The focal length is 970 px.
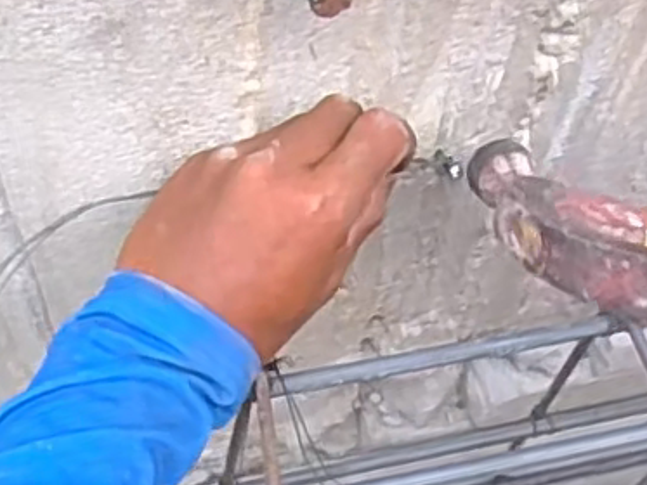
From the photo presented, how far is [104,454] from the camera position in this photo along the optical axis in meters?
0.311

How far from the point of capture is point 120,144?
373mm

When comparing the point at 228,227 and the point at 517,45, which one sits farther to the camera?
the point at 517,45

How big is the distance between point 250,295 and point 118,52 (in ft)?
0.320

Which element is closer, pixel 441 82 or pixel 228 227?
pixel 228 227

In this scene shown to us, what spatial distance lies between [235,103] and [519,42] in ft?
0.394

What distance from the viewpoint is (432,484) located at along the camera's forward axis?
2.041ft

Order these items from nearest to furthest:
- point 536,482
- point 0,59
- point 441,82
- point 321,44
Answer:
1. point 0,59
2. point 321,44
3. point 441,82
4. point 536,482

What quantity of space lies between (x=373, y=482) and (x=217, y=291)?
1.030 ft

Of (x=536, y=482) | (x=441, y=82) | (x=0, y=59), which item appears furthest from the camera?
(x=536, y=482)

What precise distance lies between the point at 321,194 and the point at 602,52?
0.511 feet

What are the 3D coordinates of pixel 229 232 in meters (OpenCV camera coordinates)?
(-0.033, -0.003, 0.338)

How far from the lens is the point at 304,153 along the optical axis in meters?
0.344

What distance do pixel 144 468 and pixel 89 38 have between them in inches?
5.73

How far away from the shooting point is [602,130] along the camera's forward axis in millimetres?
455

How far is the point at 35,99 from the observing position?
34.0 cm

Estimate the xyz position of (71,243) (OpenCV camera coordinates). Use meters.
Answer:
(-0.108, 0.000, 0.414)

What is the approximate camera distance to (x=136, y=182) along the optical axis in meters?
0.393

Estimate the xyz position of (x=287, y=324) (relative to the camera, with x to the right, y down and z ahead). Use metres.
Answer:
(-0.014, 0.030, 0.359)

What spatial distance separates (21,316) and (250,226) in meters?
0.164

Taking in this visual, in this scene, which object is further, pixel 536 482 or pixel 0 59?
pixel 536 482

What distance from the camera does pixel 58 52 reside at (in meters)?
0.326

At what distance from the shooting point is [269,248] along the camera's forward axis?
0.337m
